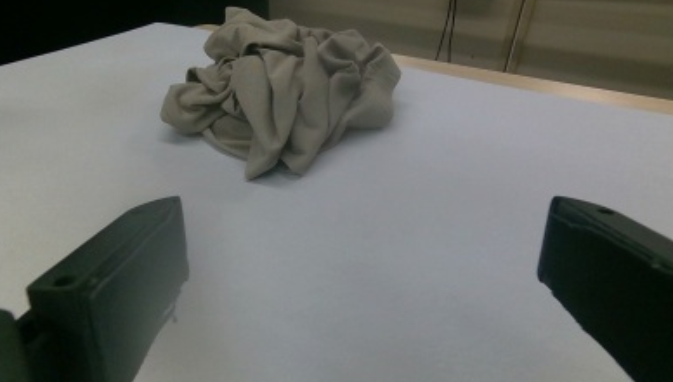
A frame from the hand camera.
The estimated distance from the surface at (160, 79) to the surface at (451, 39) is 126.6 centimeters.
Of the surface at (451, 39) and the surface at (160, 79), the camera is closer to the surface at (160, 79).
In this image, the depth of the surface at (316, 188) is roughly 25.7 centimeters.
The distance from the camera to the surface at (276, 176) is 26.8 centimeters.
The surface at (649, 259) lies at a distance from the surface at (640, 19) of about 152.9 centimeters.
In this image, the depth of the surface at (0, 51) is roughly 73.0 centimeters.
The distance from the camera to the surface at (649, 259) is 6.4 centimeters.
